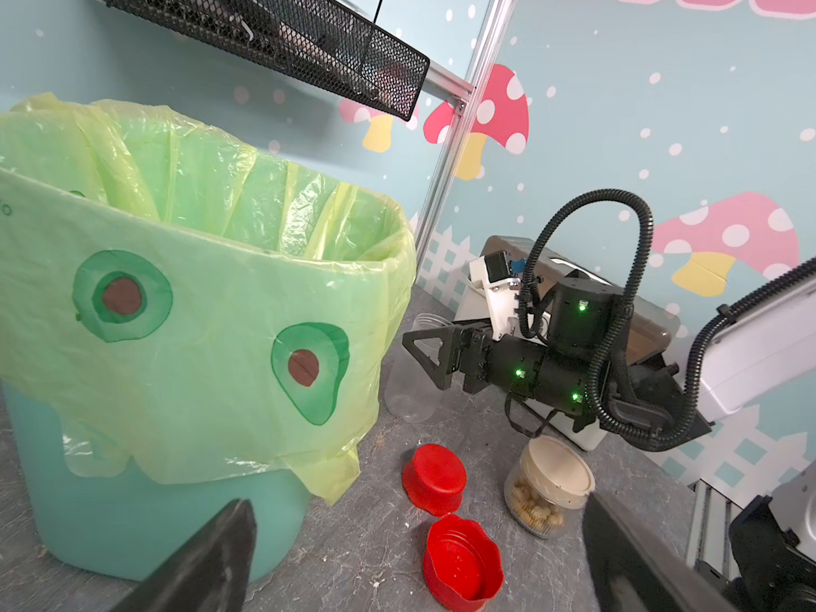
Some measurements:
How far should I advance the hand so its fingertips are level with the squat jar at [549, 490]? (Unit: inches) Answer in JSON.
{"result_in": 8.1}
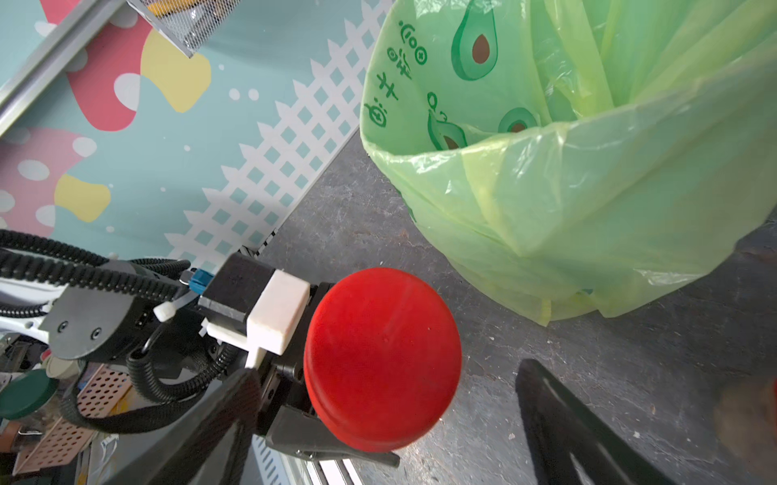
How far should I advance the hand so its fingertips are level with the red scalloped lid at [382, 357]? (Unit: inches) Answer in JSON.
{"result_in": 0.5}
